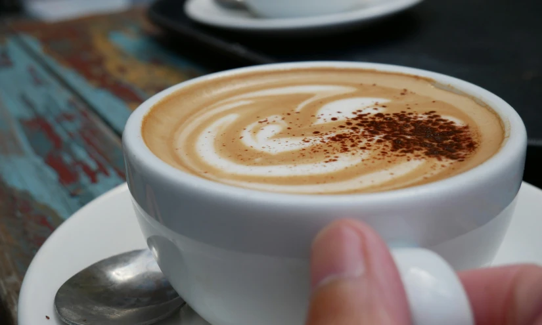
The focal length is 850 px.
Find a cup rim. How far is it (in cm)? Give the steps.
Location: (313, 199)
Edges: (125, 150), (526, 140)
Size in the image = √((526 − 125)² + (150 − 140)²) = 401 px
Real size ≈ 10.0 cm
Distance = focal length × real size ÷ size in the image = 850 × 10.0 ÷ 401 = 21.2 cm
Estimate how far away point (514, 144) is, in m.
0.218
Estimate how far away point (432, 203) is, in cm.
19.8
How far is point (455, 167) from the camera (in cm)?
21.8
